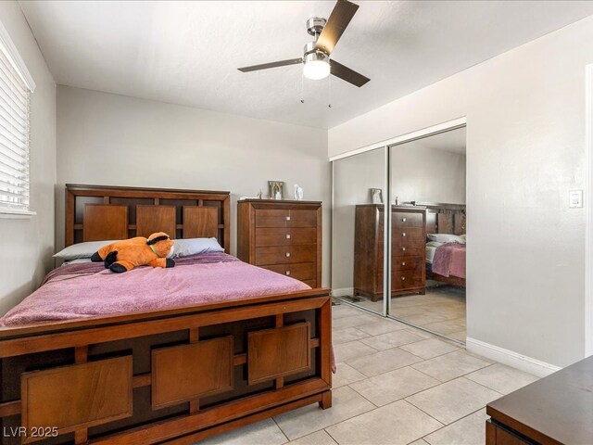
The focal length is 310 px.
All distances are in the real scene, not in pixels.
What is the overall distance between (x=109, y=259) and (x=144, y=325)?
1.35 metres

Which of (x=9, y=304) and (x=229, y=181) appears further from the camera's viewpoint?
(x=229, y=181)

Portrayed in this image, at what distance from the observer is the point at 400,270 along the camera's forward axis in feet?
12.0

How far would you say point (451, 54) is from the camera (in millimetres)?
2551

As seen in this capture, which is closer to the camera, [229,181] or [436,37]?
[436,37]

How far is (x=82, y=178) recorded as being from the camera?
329 cm

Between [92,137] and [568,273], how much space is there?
4.44 metres

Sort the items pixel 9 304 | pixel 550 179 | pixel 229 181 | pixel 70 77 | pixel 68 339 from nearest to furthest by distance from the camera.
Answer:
pixel 68 339, pixel 9 304, pixel 550 179, pixel 70 77, pixel 229 181

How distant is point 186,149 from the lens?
3.78m

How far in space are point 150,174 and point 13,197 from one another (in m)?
1.73

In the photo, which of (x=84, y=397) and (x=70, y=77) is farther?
(x=70, y=77)

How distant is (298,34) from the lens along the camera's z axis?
2.27 meters

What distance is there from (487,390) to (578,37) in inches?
97.5

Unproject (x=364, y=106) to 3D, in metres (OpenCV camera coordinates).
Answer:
(0.83, -1.42, 3.75)

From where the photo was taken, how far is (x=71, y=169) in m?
3.24

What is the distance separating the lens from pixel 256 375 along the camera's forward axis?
1.67 meters

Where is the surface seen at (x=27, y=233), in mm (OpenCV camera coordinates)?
(-1927, 76, 2205)

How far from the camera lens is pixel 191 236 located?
3.61 m

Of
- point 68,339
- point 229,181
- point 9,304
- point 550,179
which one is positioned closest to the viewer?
point 68,339

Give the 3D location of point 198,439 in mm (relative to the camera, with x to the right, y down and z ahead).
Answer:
(-481, 1069, 1515)

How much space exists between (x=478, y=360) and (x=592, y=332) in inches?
32.0

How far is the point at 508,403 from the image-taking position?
0.74 m

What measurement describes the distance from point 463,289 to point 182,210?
3.11m
